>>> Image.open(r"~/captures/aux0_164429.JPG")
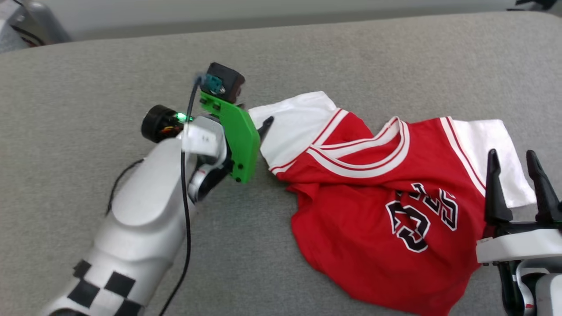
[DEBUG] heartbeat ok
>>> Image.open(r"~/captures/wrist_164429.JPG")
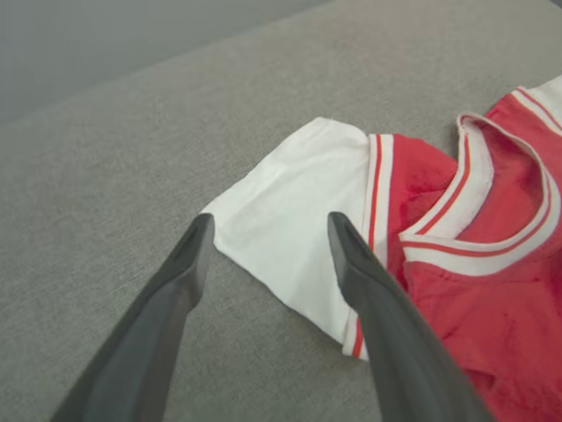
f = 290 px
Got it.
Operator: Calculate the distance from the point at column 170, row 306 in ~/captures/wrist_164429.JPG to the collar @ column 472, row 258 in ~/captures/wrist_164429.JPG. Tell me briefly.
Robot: Around 6.2 inches, point to point.
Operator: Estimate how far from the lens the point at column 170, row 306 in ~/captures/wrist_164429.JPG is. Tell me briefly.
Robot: 2.7 inches or so.
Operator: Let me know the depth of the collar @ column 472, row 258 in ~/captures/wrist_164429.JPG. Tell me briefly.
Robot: About 6.3 inches.
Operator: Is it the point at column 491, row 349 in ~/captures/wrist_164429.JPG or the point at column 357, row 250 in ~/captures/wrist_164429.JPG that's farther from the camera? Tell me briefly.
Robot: The point at column 491, row 349 in ~/captures/wrist_164429.JPG is farther.
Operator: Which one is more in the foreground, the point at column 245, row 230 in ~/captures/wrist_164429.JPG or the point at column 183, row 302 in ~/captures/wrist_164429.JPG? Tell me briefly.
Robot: The point at column 183, row 302 in ~/captures/wrist_164429.JPG, by the look of it.
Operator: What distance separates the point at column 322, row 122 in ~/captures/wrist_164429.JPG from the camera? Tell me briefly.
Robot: Somewhere near 8.9 inches.
